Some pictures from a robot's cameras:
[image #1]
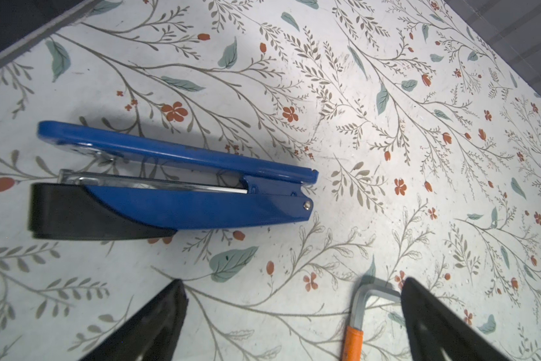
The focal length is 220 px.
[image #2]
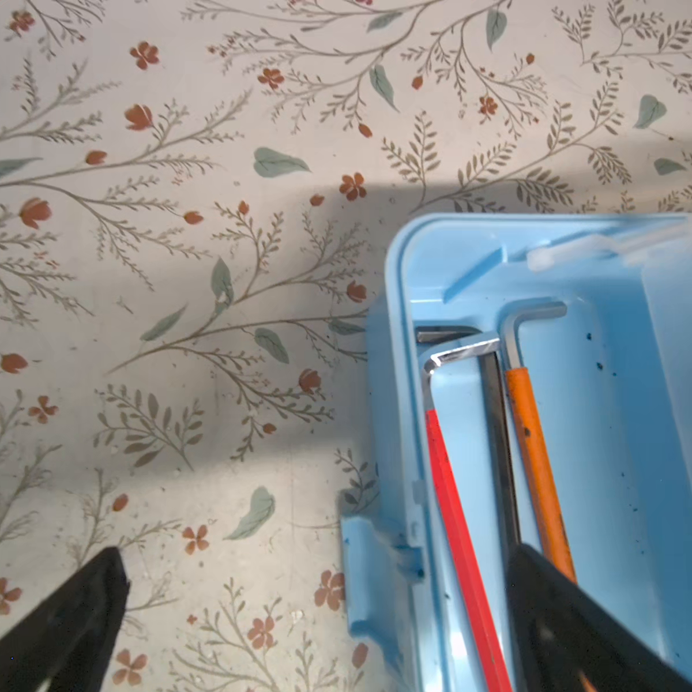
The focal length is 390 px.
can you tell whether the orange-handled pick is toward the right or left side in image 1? right
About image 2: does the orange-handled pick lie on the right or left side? right
